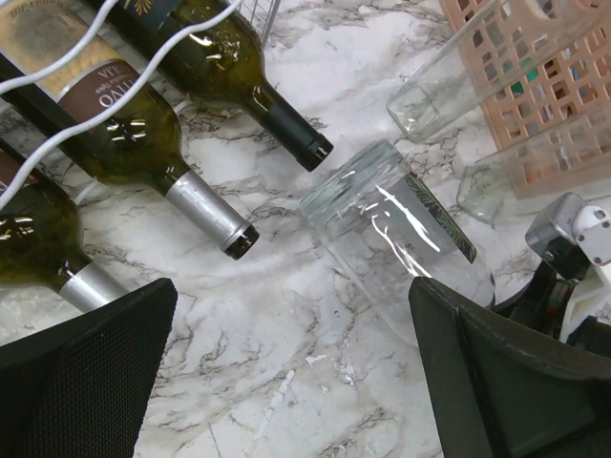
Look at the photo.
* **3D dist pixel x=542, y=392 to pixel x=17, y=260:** 27.3 cm
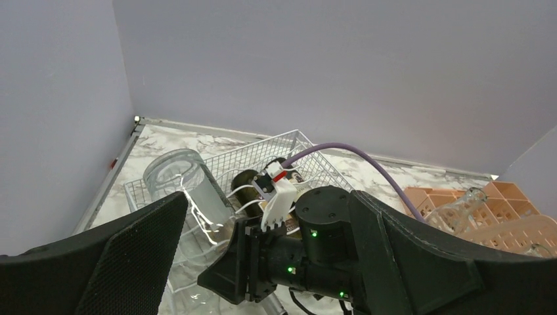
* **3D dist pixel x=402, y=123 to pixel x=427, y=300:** 81.4 cm
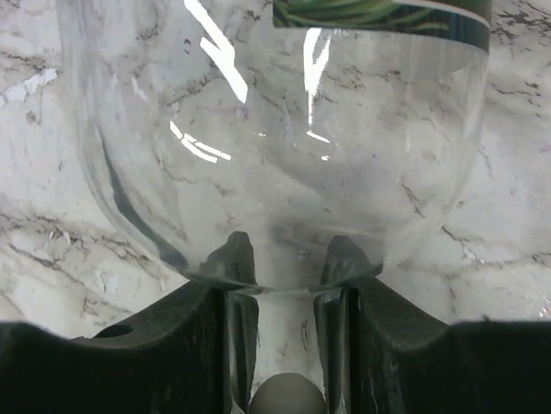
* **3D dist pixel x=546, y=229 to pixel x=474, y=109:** 4.9 cm
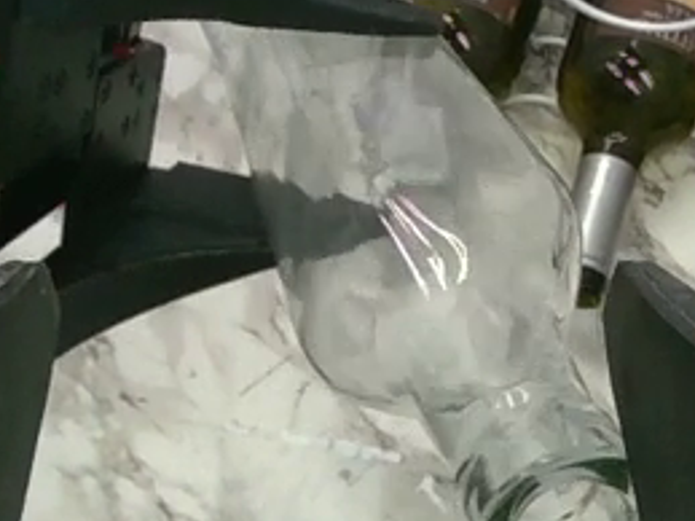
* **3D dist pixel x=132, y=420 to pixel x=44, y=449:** 4.6 cm
